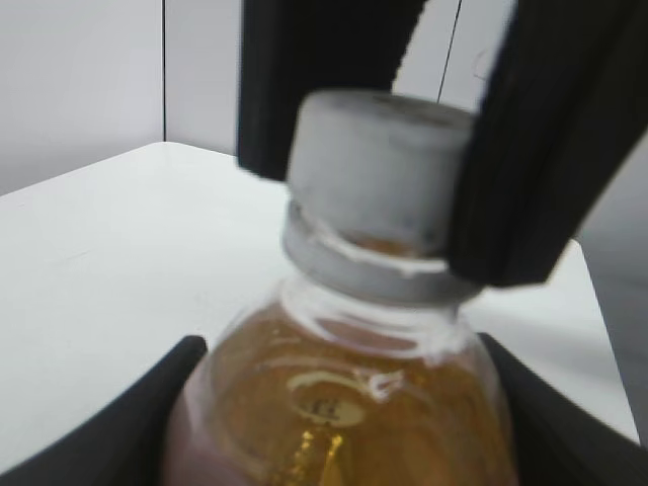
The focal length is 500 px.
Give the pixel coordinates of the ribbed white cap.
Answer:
(375, 167)

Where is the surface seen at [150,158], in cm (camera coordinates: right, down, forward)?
(-22.4, -8.8, 64.6)

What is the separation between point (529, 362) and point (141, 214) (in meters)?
0.376

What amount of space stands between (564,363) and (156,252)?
34.1 centimetres

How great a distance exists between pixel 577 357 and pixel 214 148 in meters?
0.532

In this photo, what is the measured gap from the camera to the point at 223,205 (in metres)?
0.545

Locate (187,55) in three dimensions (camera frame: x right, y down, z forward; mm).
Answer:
(-185, -232, 680)

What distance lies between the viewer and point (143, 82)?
68.6cm

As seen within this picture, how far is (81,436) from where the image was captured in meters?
0.078

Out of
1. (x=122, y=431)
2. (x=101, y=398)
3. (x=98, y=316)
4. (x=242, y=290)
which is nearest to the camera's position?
(x=122, y=431)

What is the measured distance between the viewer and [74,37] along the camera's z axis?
0.583 metres

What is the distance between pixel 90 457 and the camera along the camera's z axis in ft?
0.239

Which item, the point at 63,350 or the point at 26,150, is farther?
the point at 26,150

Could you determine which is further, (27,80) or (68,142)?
(68,142)

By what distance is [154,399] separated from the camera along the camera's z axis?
8.9 centimetres

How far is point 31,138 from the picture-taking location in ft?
1.884

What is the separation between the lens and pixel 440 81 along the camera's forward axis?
23.28 inches
